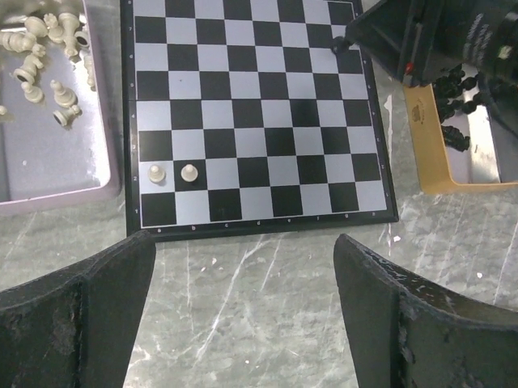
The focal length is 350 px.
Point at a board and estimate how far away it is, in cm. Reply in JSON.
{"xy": [252, 108], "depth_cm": 37.1}
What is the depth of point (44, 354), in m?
0.072
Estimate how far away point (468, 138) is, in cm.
42.0
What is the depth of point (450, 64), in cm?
25.7
